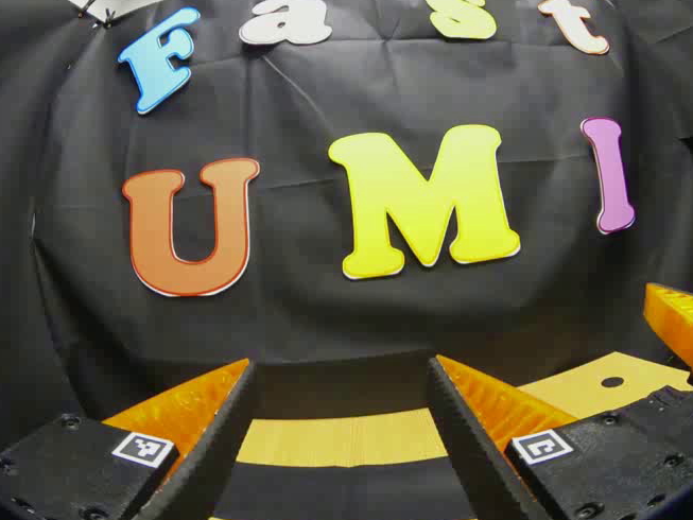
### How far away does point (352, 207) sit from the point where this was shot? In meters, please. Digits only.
0.600

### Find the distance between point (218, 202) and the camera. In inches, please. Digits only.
23.7

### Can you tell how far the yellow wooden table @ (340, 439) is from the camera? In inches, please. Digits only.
21.3

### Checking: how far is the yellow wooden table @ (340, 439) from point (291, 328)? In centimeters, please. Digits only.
25.6

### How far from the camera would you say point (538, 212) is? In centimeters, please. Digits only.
59.7

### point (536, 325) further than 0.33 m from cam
Yes

